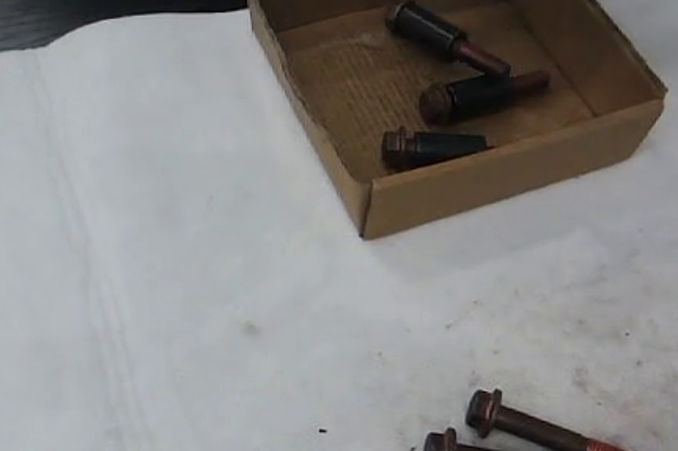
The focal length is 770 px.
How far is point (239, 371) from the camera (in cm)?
31.3
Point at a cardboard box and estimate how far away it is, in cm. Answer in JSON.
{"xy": [354, 79], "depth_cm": 40.6}
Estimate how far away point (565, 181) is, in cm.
38.6
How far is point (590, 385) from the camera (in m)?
0.326
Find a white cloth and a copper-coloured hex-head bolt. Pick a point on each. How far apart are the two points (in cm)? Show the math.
White cloth: pixel (137, 305), depth ≈ 32.4 cm
Copper-coloured hex-head bolt: pixel (406, 19), depth ≈ 41.1 cm
Offset across the image ≈ 18.9 cm
Depth offset = 41.1 - 32.4 = 8.7 cm
Straight-line distance = √(offset across the image² + depth offset²) = √(18.9² + 8.7²) = 20.8 cm
